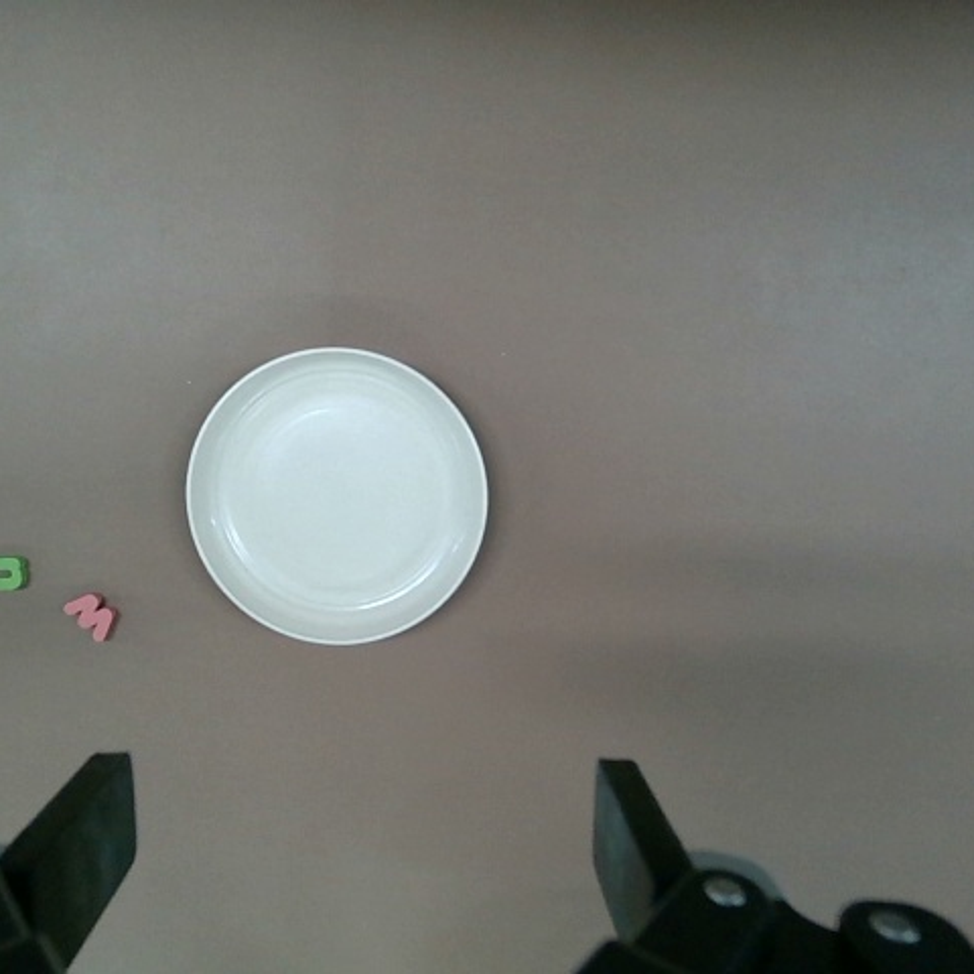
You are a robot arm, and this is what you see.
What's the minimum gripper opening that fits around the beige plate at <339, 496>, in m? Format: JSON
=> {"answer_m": 0.199}
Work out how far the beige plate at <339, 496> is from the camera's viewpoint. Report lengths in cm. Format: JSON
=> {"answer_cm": 53.4}
